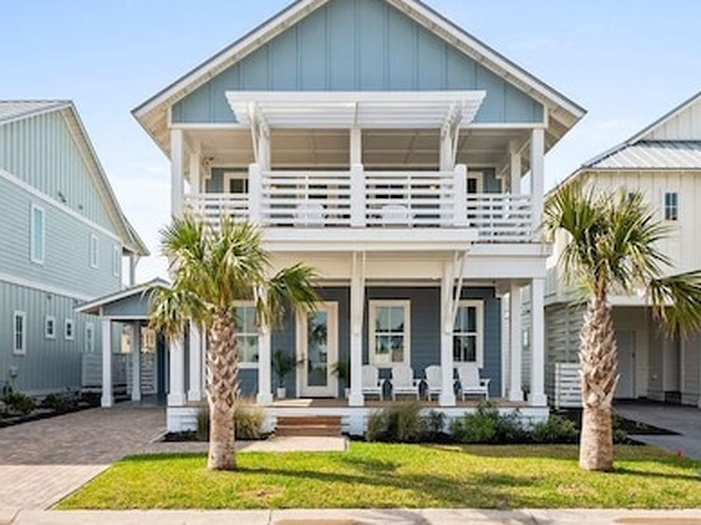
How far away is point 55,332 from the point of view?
2546 cm

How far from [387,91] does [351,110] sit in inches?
56.9

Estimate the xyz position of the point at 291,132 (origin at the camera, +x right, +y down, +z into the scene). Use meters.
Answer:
(-1.33, -2.94, 16.64)

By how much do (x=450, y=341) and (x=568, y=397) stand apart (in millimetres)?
6756

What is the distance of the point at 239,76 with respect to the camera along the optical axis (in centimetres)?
1593

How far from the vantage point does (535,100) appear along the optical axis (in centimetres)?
1595

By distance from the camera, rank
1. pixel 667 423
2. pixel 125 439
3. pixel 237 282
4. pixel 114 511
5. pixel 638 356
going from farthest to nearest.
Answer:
pixel 638 356, pixel 667 423, pixel 125 439, pixel 237 282, pixel 114 511

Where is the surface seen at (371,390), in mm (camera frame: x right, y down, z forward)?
(482, 2990, 17034)

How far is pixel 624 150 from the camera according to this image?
2234 cm

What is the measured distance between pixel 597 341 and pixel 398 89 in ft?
25.3

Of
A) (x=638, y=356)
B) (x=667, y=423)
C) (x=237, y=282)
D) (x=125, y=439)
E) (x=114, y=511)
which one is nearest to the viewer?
(x=114, y=511)

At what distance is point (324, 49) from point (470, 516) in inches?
432

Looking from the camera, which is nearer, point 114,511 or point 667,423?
point 114,511

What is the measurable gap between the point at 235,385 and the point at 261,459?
4.91ft

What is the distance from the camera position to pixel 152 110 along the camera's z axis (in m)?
15.7

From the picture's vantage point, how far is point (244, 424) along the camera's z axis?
1344cm

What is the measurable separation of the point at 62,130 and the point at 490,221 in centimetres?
1723

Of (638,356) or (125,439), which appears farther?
(638,356)

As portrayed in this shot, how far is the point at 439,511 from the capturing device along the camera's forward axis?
28.3 feet

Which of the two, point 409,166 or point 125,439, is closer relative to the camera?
point 125,439

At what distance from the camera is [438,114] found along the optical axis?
15.3 metres

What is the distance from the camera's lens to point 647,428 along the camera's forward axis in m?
15.6

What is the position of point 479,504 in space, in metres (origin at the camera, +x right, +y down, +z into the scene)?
(1.57, 2.94, 8.86)
